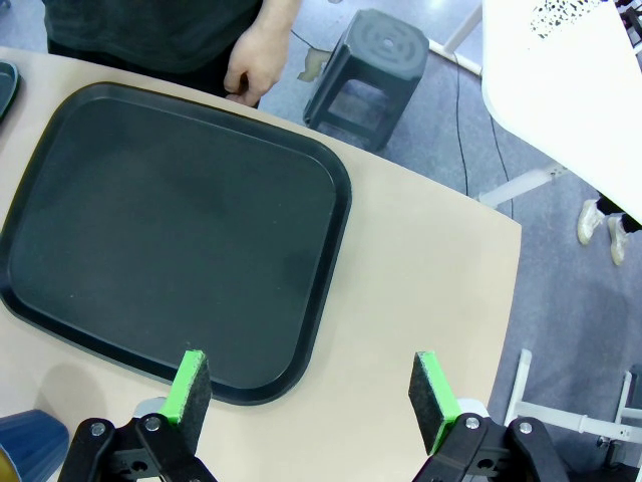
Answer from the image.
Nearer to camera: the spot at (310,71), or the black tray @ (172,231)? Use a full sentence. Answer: Weighing the spot at (310,71) against the black tray @ (172,231) for camera distance, the nearer is the black tray @ (172,231).
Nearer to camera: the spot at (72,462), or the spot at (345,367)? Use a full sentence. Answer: Weighing the spot at (72,462) against the spot at (345,367) for camera distance, the nearer is the spot at (72,462).
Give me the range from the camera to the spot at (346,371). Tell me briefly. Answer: The spot at (346,371) is at a depth of 34.4 centimetres.
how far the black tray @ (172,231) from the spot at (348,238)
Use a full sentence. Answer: The Euclidean distance from the black tray @ (172,231) to the spot at (348,238) measures 17.5 centimetres.
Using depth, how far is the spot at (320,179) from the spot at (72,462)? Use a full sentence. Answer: Measured point to point, the spot at (320,179) and the spot at (72,462) are 33.5 centimetres apart.
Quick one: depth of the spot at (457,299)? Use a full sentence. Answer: The estimated depth of the spot at (457,299) from the camera is 38.6 centimetres.
